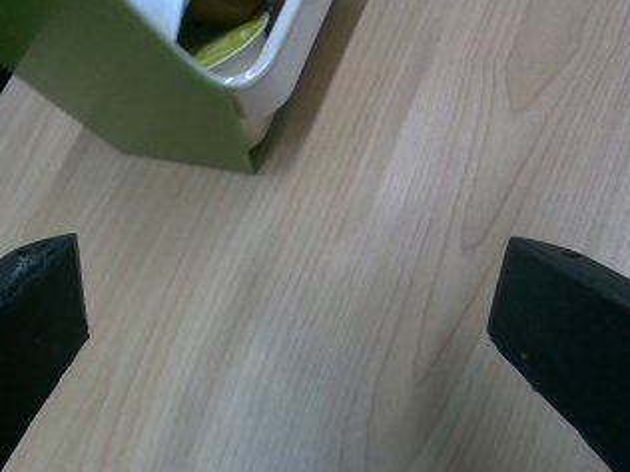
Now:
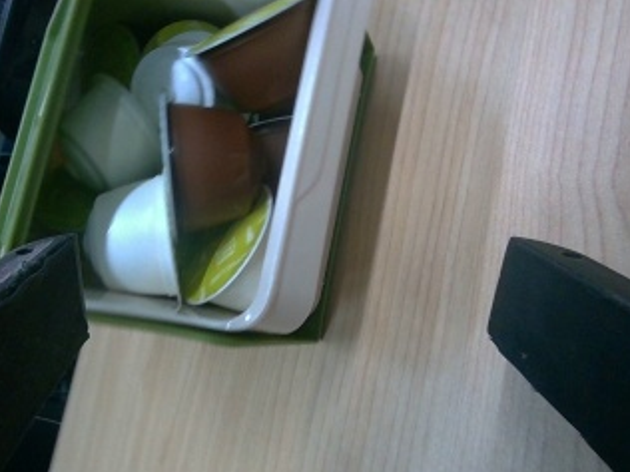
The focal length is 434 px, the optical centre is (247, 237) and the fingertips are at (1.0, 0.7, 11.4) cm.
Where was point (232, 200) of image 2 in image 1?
[235, 2]
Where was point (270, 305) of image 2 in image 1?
[267, 71]
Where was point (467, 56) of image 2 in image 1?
out of view
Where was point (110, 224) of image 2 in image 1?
out of view
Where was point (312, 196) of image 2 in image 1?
[313, 7]
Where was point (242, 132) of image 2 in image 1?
out of view
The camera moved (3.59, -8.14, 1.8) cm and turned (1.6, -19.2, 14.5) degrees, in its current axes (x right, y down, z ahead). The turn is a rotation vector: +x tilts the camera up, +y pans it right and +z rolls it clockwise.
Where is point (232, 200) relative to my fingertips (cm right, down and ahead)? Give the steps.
Same point in image 1: (235, 2)
Lens distortion: small
With the camera's turn undone = (235, 2) rotated by (-1.6, 19.2, -14.5) degrees = (323, 4)
Parallax in y = 4 - 200 = -196 px
Pixels from centre = 4 - 237 = -233 px
Depth = (focal length * move down - pixels from centre * move ahead) / parallax = (434 * (-8.14) - (-233) * 1.8) / (-196) = (-3532.76 - (-419.4)) / (-196) = -3113.36 / (-196) = 15.9 cm
Right of the camera = (x - centre x) * depth / focal length = (232 - 247) * 15.9 / 434 = -0.5 cm
Down from the camera = (y - centre y) * depth / focal length = (200 - 237) * 15.9 / 434 = -1.4 cm
From the fingertips = (right, down, depth) - fingertips = (-0.5, -1.4, 15.9) - (1.0, 0.7, 11.4) = (-1.5, -2.1, 4.5) cm
If I closed now, would that point be between the fingertips? no
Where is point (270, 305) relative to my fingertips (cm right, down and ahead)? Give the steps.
Same point in image 1: (267, 71)
Lens distortion: small
With the camera's turn undone = (267, 71) rotated by (-1.6, 19.2, -14.5) degrees = (374, 57)
Parallax in y = 57 - 305 = -248 px
Pixels from centre = 57 - 237 = -180 px
Depth = (focal length * move down - pixels from centre * move ahead) / parallax = (434 * (-8.14) - (-180) * 1.8) / (-248) = (-3532.76 - (-324)) / (-248) = -3208.76 / (-248) = 12.9 cm
Right of the camera = (x - centre x) * depth / focal length = (270 - 247) * 12.9 / 434 = 0.7 cm
Down from the camera = (y - centre y) * depth / focal length = (305 - 237) * 12.9 / 434 = 2.0 cm
From the fingertips = (right, down, depth) - fingertips = (0.7, 2.0, 12.9) - (1.0, 0.7, 11.4) = (-0.3, 1.3, 1.5) cm
If I closed now, would that point be between the fingertips? maybe
